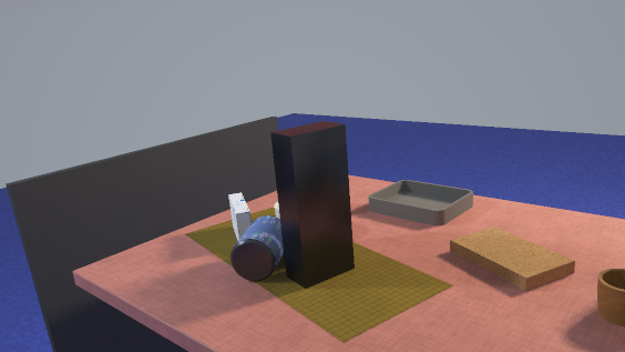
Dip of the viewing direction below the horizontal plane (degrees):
16
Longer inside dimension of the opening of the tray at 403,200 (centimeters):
16.7
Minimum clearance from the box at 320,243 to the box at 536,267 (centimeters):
16.9
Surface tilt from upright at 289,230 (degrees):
0
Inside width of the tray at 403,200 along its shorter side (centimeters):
13.1
